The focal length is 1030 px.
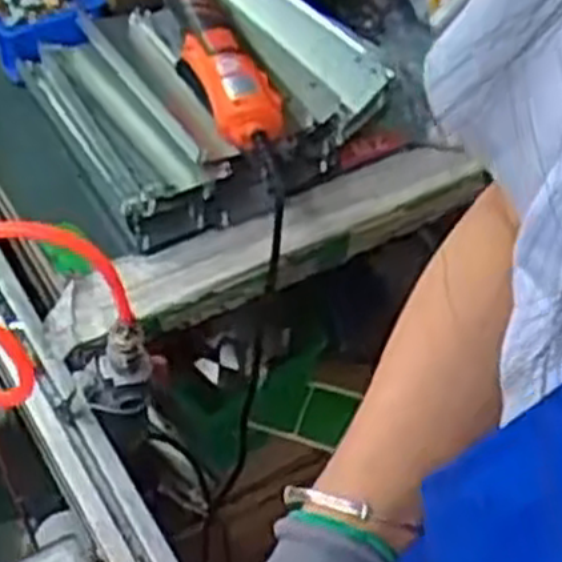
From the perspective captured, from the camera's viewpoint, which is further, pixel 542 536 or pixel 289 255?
pixel 289 255

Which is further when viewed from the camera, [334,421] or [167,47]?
[334,421]

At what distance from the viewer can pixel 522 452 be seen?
1.023ft

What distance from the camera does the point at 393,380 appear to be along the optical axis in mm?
471

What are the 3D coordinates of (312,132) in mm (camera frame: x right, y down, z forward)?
(24, -115, 829)

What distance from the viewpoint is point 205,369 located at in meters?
1.119

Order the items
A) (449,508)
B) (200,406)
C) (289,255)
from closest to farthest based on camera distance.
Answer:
(449,508)
(289,255)
(200,406)

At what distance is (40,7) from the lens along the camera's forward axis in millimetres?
955

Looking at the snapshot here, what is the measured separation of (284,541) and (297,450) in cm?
71.8

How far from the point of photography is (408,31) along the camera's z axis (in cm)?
90.8

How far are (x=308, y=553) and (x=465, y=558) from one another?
0.328ft

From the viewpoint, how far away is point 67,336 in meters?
0.752

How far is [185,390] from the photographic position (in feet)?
3.592

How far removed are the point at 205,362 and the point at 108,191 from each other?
0.358 metres

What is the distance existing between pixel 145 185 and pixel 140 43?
173mm

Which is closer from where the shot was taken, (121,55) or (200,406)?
(121,55)

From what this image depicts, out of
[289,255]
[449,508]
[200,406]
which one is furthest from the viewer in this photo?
[200,406]

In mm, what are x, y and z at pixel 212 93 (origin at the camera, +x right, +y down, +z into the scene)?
(-51, -134, 768)

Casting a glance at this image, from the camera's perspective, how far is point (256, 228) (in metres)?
0.816

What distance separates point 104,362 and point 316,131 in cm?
27.6

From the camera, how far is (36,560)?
2.237 ft

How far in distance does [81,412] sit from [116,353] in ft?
0.313

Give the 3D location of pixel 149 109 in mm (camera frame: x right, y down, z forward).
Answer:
(-104, -134, 832)
